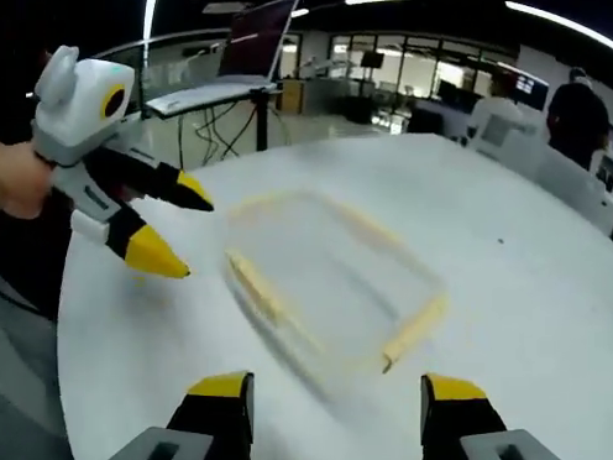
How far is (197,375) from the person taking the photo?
0.17m

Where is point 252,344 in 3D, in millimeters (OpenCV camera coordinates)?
(-46, 93, 199)

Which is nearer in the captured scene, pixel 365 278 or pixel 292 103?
pixel 365 278

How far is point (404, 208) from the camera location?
0.39 meters

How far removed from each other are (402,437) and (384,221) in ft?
0.91

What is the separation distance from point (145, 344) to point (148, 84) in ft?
19.62

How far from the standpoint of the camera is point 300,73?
480.6 cm

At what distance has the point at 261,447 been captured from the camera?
0.423 feet

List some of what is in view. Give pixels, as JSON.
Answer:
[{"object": "open laptop", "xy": [250, 34]}]

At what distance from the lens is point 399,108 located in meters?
4.67

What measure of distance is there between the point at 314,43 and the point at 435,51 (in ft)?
8.47

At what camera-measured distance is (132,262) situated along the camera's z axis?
0.15m

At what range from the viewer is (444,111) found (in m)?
3.69

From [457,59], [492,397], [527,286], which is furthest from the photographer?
[457,59]

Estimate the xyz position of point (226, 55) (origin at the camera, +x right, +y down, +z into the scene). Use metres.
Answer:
(-0.263, -0.560, 0.669)

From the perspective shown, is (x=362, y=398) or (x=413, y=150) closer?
(x=362, y=398)

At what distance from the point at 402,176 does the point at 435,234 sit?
0.20 meters

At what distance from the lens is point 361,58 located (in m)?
4.35
